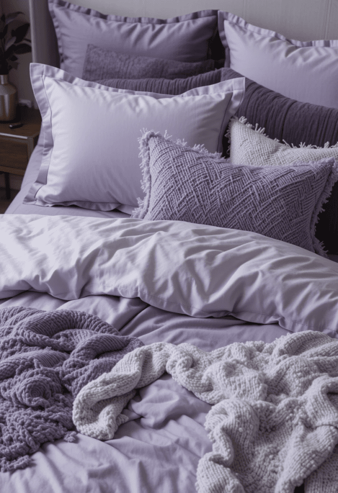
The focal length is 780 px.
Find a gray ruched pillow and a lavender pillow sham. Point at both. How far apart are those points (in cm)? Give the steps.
Gray ruched pillow: pixel (168, 83), depth ≈ 282.4 cm
Lavender pillow sham: pixel (114, 135), depth ≈ 262.7 cm
Gap in the image plane ≈ 28.0 cm
Depth gap = 282.4 - 262.7 = 19.7 cm
Straight-line distance = sqrt(gap in the image plane^2 + depth gap^2) = sqrt(28.0^2 + 19.7^2) = 34.2 cm
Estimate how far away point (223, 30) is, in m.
2.984
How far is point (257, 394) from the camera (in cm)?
184.4
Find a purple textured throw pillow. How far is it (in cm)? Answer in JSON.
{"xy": [137, 66], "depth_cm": 291.7}
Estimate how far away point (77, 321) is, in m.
2.055
